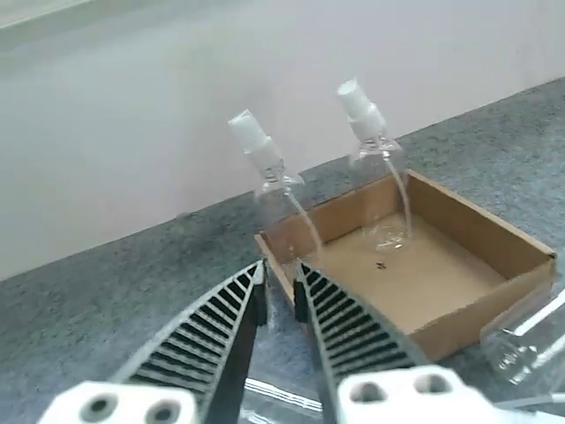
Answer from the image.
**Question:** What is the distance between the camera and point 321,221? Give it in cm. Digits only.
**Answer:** 35.9

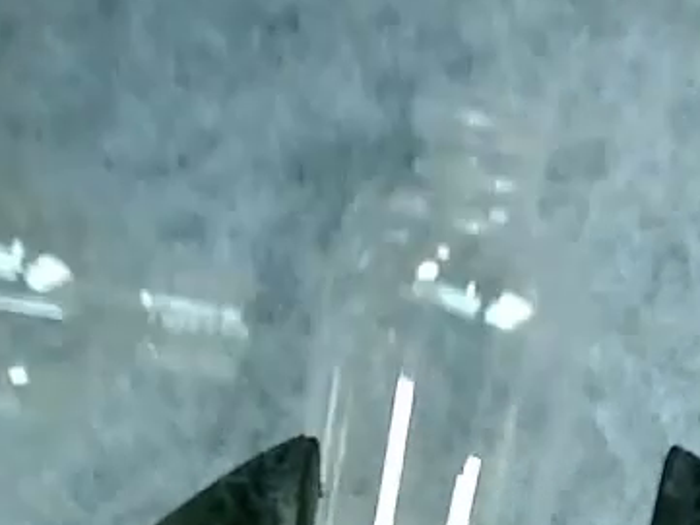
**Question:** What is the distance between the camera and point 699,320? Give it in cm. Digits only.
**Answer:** 15.3

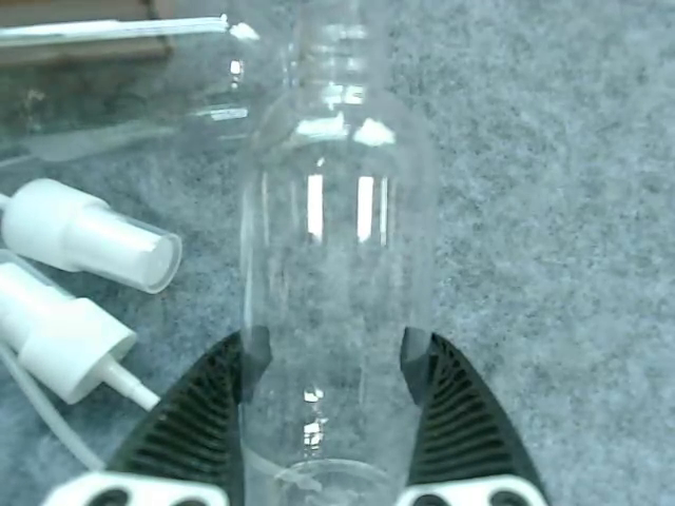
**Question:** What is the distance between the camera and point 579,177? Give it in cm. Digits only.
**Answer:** 15.8

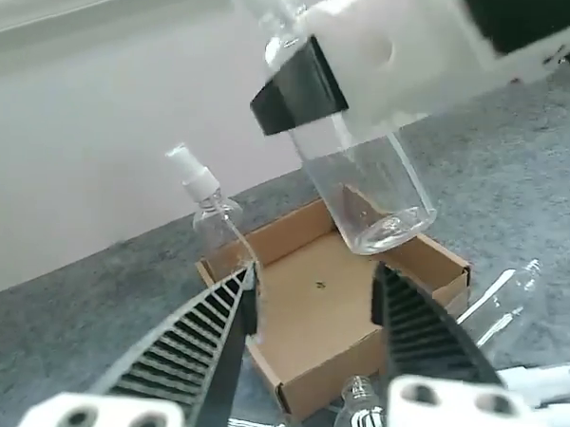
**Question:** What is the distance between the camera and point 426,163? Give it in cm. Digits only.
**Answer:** 46.8

